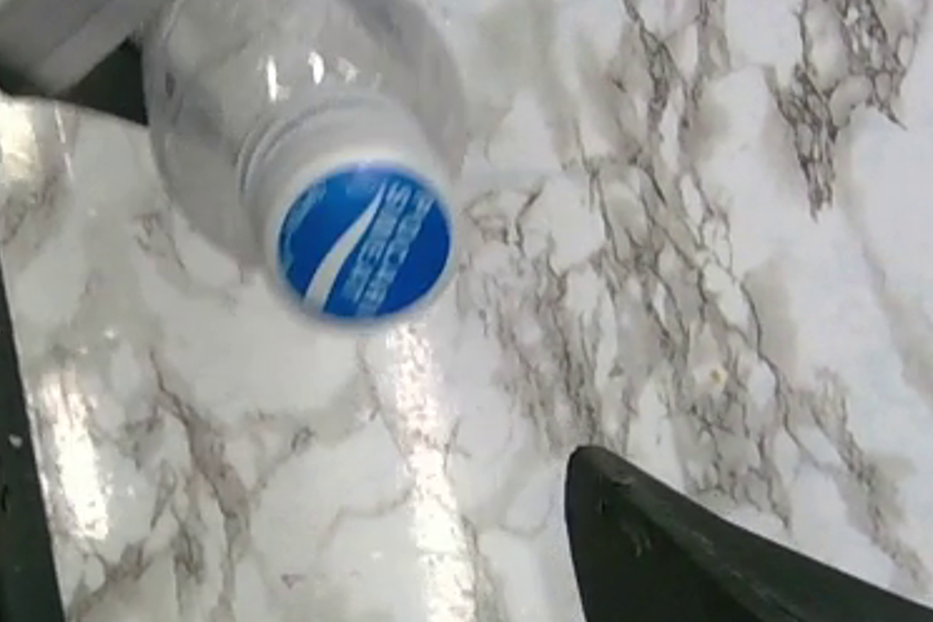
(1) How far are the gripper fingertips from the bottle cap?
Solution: The gap is 4.3cm.
